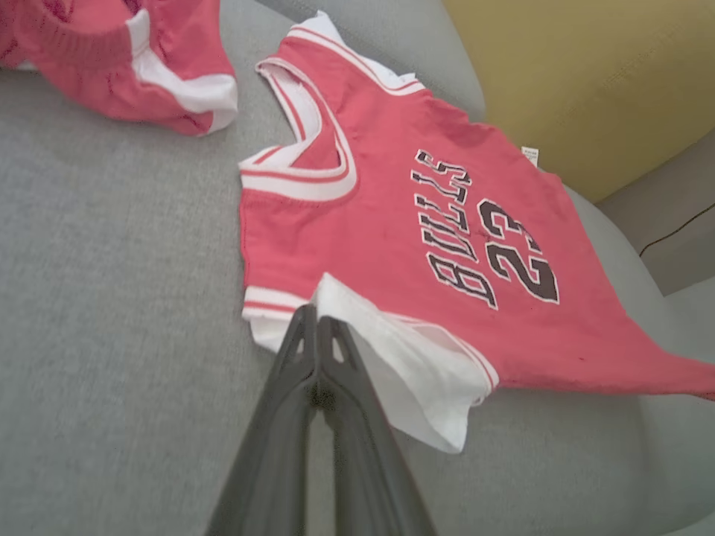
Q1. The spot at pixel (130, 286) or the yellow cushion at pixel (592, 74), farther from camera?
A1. The yellow cushion at pixel (592, 74)

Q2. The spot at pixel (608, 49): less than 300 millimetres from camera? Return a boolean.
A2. False

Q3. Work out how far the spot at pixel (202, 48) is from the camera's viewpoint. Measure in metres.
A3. 0.204 metres

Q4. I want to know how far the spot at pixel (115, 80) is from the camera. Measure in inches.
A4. 6.8 inches

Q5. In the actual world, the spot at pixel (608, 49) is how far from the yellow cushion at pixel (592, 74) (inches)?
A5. 1.6 inches

